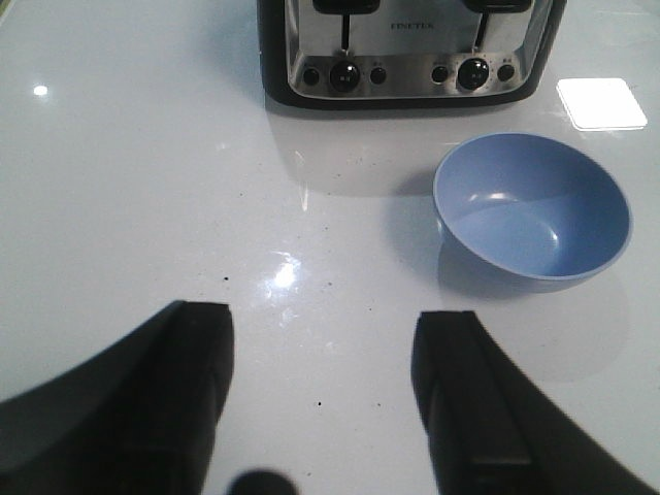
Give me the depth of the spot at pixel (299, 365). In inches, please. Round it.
About 13 inches.
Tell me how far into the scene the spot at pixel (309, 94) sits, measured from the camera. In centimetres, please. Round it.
Around 46 centimetres.
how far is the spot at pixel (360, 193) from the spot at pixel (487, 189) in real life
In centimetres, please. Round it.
It's about 10 centimetres.
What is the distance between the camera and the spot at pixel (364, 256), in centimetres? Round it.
Looks like 39 centimetres.
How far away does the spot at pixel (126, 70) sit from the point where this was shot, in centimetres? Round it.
That's 54 centimetres.
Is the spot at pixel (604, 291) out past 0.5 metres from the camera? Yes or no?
no
